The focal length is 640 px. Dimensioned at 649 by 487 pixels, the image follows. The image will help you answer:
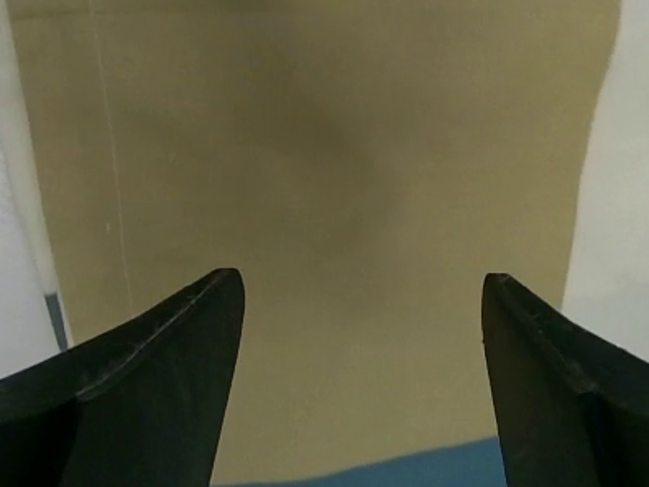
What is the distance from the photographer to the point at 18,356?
204 mm

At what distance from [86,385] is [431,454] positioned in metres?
0.204

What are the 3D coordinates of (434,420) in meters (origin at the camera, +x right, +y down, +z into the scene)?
(0.043, 0.069, 0.252)

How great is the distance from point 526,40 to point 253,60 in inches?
3.15

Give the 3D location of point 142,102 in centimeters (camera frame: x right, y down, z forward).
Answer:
(-4.8, -3.7, 17.3)

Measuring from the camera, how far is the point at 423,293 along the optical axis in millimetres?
220

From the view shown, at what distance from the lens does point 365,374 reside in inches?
9.14

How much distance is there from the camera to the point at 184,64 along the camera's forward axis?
0.170m

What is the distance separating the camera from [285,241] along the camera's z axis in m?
0.200

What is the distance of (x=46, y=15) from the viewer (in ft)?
0.521

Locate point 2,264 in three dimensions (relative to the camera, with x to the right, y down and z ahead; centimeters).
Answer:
(-9.0, 0.6, 18.9)

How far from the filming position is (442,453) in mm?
263

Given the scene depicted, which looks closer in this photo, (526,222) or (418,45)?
(418,45)

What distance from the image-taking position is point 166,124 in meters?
0.177

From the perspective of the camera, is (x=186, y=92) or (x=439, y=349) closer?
(x=186, y=92)

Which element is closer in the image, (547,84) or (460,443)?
(547,84)

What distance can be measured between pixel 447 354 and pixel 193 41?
0.140 metres

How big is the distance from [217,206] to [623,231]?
0.143 m

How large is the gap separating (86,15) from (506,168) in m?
0.128

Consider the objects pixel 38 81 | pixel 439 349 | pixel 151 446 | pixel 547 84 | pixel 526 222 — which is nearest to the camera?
pixel 151 446

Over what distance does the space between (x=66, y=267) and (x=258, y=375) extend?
0.072m

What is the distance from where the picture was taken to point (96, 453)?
0.257 ft

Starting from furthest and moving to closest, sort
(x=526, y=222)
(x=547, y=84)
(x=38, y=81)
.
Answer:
(x=526, y=222)
(x=547, y=84)
(x=38, y=81)
